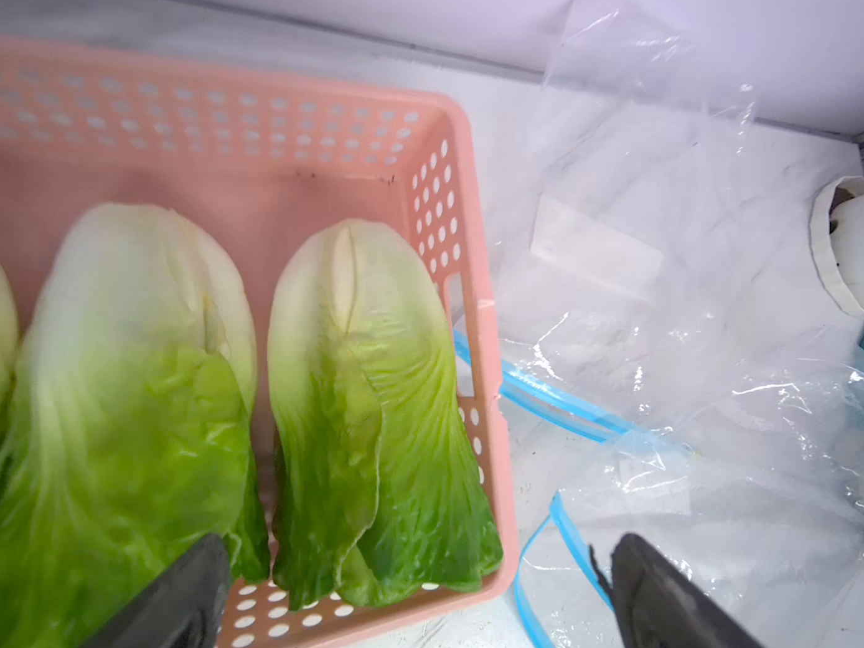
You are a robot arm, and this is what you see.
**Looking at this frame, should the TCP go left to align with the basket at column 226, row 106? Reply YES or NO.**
YES.

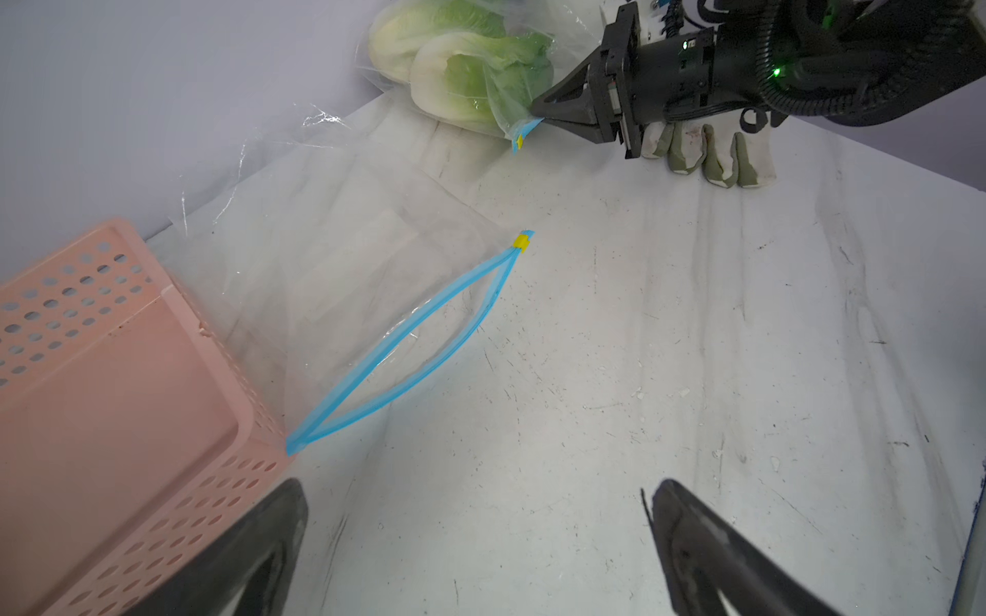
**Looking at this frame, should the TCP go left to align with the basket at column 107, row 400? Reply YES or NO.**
YES.

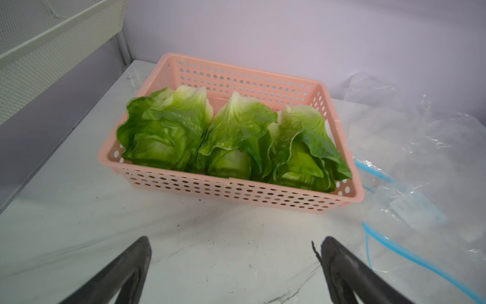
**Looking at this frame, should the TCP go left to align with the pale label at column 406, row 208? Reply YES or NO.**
NO.

